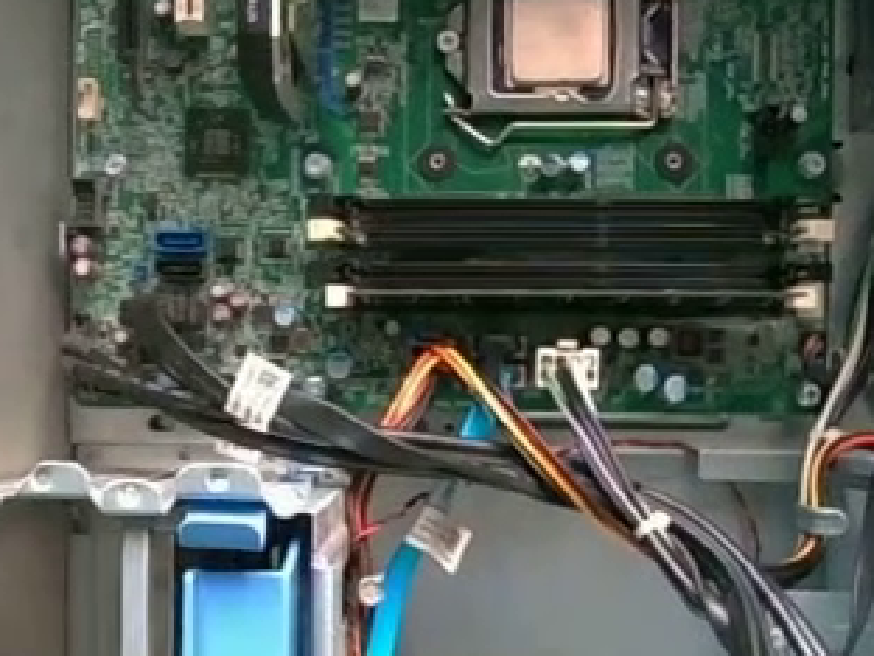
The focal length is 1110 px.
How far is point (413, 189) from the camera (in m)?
0.36
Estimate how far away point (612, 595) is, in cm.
37.4
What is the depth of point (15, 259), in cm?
32.2
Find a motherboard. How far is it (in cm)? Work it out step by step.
Pixel: (458, 32)
Edge pixels: (77, 72), (831, 89)
Apparent size = √((831 − 77)² + (89 − 72)²) = 754 px
Physical size ≈ 24.2 cm
Distance = focal length × physical size ÷ apparent size = 1110 × 24.2 ÷ 754 = 35.6 cm
